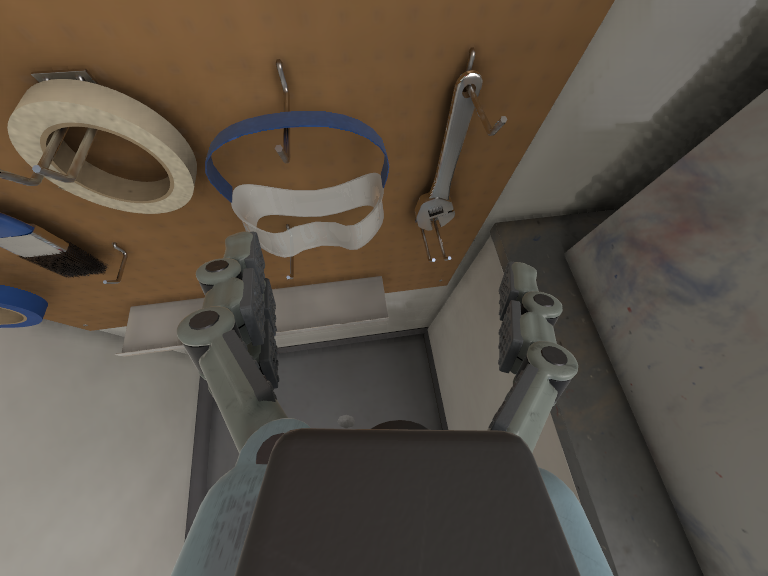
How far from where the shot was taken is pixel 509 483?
3.0 cm

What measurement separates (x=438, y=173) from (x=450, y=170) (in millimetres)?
14

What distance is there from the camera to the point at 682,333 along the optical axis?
32.5 cm

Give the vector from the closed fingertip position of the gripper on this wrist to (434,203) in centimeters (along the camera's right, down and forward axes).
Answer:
(6.4, -10.1, 22.1)

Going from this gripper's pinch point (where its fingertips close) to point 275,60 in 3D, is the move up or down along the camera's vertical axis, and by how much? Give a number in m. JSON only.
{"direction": "up", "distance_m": 0.165}

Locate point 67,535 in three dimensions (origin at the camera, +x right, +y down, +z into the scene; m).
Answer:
(-0.655, 0.513, 0.592)

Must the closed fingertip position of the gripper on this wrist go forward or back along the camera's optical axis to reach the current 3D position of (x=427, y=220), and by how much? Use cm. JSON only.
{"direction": "forward", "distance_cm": 25.2}

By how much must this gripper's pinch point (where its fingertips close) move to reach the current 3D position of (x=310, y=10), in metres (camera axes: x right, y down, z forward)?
(-0.051, -0.180, 0.048)

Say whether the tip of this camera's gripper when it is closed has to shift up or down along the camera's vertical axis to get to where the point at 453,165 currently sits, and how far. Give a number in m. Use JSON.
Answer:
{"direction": "up", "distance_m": 0.129}

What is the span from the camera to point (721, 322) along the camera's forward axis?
0.945 feet

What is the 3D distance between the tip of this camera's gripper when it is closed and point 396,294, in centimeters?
65.1

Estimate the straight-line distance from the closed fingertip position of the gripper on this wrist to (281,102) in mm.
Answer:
203

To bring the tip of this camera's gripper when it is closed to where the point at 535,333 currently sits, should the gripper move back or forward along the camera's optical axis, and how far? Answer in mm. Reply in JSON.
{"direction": "back", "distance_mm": 43}

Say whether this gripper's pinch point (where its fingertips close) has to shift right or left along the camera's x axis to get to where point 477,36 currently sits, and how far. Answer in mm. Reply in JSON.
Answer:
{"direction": "right", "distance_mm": 72}

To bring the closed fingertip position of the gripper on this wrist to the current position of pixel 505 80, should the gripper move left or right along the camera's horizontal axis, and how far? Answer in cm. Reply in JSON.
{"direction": "right", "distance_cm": 10.8}

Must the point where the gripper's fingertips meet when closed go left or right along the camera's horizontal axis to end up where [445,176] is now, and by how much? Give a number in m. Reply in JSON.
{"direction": "right", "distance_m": 0.070}

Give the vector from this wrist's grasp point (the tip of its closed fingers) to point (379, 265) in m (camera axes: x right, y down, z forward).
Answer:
(-0.010, -0.037, 0.416)

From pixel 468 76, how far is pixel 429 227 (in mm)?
199

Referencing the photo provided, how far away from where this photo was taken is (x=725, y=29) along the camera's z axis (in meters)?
0.268
